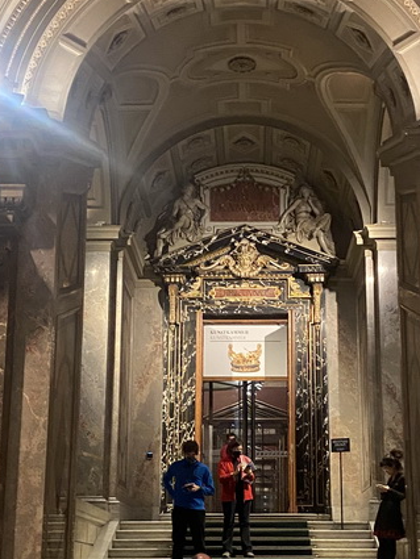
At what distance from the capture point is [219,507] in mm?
14965

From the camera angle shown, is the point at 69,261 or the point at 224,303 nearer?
the point at 69,261

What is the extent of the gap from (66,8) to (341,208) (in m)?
7.09

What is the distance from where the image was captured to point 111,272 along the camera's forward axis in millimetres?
13736

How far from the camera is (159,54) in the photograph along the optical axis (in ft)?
42.0

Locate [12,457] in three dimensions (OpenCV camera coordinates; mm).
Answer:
(-1651, 1490, 8366)

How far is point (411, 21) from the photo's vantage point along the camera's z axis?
949 cm

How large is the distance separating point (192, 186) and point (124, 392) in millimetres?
3655

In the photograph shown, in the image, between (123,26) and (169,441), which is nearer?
(123,26)

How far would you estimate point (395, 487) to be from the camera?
9.84m

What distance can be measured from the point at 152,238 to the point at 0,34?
22.2ft

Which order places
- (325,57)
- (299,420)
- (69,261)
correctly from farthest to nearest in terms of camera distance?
(299,420) > (325,57) > (69,261)

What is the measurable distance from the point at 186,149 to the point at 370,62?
488cm

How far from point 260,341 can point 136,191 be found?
10.0ft

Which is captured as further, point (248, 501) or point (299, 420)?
point (299, 420)

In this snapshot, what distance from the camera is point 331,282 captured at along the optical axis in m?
15.6

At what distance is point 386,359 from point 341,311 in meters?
2.62

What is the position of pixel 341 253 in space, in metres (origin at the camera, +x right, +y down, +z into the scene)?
(2.07, -0.40, 15.81)

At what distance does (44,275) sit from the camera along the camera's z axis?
8.89 m

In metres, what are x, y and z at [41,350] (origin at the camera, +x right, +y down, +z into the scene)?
(-1.45, 0.62, 8.66)

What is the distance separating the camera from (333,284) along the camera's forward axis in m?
15.6

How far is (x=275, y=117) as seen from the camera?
14582 mm

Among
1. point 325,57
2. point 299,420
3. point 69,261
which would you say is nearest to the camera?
point 69,261
